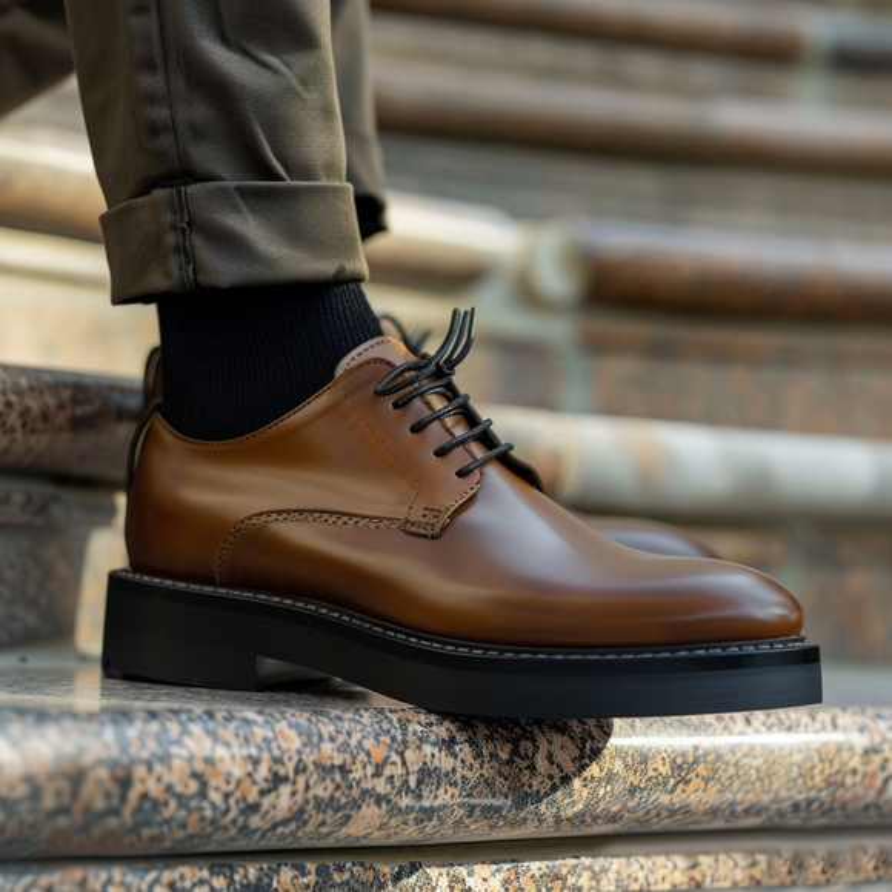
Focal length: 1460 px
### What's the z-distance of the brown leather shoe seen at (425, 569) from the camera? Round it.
58 cm

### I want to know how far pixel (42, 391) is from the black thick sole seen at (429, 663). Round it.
26 cm

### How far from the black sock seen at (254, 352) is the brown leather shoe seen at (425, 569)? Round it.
12 cm

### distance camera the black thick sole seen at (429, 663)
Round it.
57 cm

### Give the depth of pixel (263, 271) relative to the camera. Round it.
60 cm

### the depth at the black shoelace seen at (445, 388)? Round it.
62 cm

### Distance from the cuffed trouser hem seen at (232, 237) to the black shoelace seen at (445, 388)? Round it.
11 cm

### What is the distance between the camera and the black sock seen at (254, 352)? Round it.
62 cm

